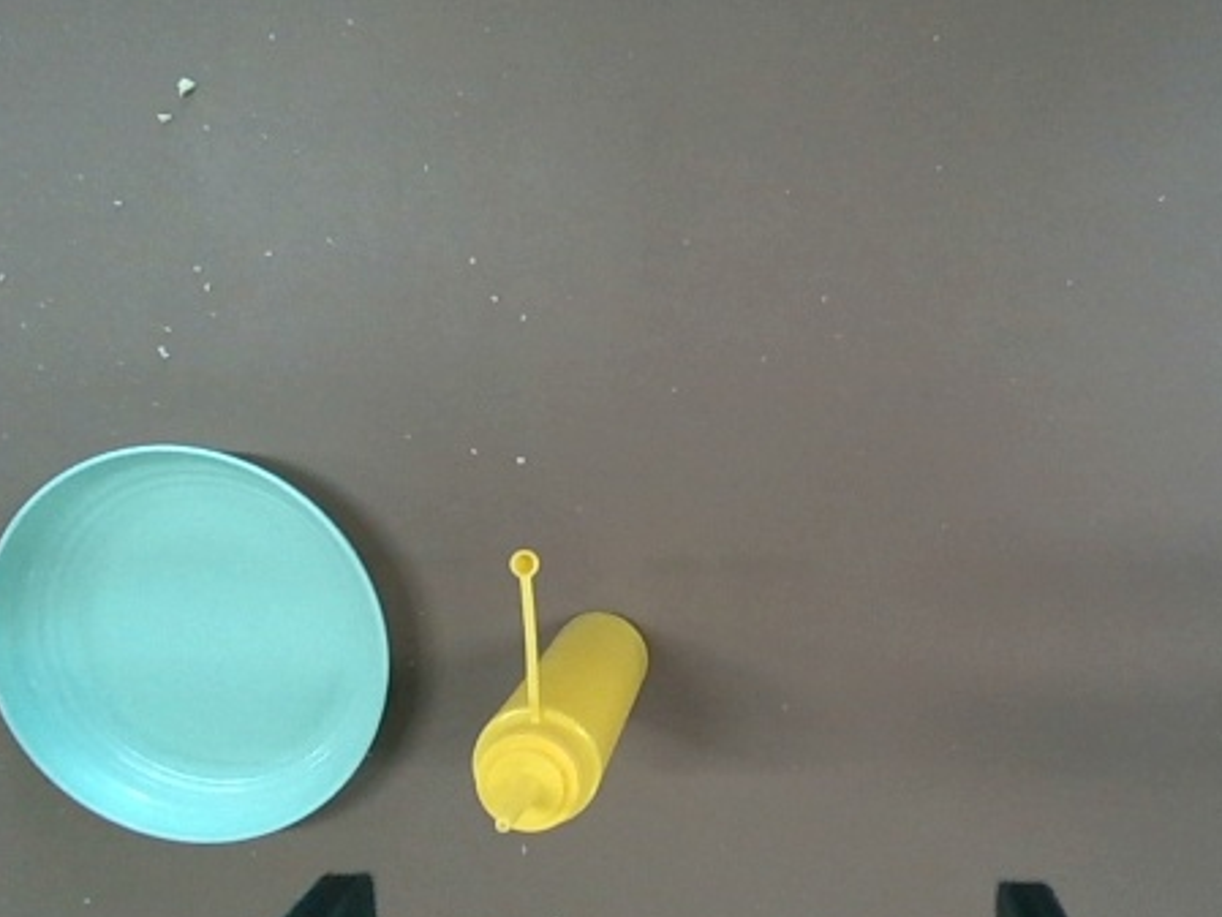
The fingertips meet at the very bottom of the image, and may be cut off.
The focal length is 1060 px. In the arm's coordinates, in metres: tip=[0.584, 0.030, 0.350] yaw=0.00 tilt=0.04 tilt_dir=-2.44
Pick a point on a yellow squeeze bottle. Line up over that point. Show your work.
Yellow squeeze bottle: pixel (545, 749)
Where the gripper would land: (760, 540)
Gap right in the picture ≈ -0.072 m
Gap up in the picture ≈ -0.051 m
Picture right, in the arm's axes = (cos(yaw), sin(yaw)) = (cos(0.00), sin(0.00)) = (1.000, 0.000)
Picture up, in the arm's axes = (-sin(yaw), cos(yaw)) = (0.000, 1.000)
Move = gap right × picture right + gap up × picture up = -0.072 × (1.000, 0.000) + (-0.051) × (0.000, 1.000) = (-0.072, -0.051) m
Target = tip + move = (0.584, 0.030) + (-0.072, -0.051) = (0.512, -0.021) m
Length of the move = √((-0.072)² + (-0.051)²) = 0.088 m
Lined up to begin with (within 0.02 m)? 0.088 ≥ 0.02, so no
